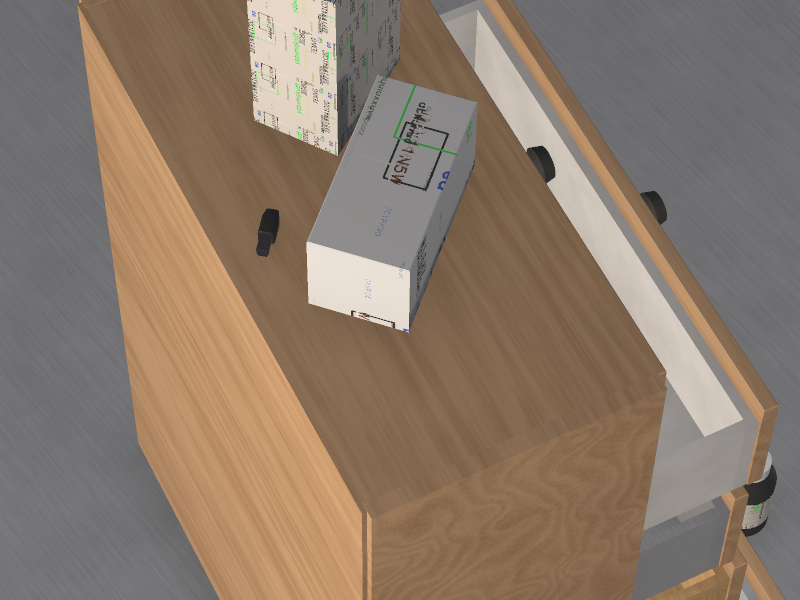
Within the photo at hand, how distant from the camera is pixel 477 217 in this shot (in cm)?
190.3

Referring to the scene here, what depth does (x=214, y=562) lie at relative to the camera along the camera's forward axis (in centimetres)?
238.5

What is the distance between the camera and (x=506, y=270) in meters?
1.882

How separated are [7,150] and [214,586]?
49.2cm

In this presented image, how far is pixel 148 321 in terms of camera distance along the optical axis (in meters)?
2.227

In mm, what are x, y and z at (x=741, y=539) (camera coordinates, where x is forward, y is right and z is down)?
(2336, 273, 192)

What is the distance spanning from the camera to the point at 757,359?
256.3 cm

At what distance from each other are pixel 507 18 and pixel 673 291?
0.833ft

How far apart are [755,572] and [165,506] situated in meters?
0.510

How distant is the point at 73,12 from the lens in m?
2.761

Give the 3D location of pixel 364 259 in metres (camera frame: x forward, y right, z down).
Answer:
(1.800, -0.022, -0.025)

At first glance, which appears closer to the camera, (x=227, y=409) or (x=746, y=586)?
(x=227, y=409)

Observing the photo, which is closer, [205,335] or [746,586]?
[205,335]

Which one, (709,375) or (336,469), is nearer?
(336,469)

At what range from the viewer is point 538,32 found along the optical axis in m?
2.752

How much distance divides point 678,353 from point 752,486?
367 mm

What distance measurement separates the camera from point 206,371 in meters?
2.084
